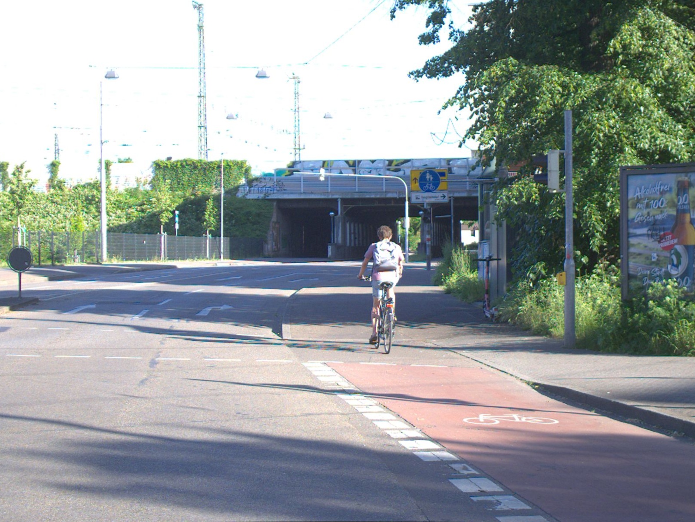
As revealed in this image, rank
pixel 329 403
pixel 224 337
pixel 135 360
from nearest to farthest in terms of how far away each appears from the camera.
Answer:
pixel 329 403 < pixel 135 360 < pixel 224 337

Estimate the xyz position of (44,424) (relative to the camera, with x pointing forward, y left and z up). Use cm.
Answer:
(1194, 244, -130)

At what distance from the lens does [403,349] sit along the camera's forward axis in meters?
21.9

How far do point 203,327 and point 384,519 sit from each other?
19.6 meters

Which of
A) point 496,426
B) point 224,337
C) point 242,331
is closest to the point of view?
point 496,426

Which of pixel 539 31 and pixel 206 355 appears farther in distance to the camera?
pixel 539 31

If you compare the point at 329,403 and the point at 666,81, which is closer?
the point at 329,403

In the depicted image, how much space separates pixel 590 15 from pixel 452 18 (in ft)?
13.0

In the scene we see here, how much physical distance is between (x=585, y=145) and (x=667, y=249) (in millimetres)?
2078

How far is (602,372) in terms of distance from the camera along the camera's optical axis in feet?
60.4

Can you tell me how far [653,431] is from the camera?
12476 mm

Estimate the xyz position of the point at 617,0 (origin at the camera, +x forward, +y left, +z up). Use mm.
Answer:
(27114, -4913, 4706)

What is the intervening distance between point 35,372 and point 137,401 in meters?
3.50

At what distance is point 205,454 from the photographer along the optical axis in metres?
10.7

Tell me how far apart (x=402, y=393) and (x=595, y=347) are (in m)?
6.78

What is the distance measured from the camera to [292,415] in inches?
522

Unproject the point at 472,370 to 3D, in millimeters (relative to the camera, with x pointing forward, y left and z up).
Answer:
(19028, -1595, -1388)

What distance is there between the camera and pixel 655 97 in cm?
2475

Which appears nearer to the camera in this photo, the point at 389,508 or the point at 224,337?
the point at 389,508

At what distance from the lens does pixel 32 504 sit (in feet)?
27.7

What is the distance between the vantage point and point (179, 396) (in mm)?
14868

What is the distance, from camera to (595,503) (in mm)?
8734

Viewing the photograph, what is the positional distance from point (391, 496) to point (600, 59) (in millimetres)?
19665
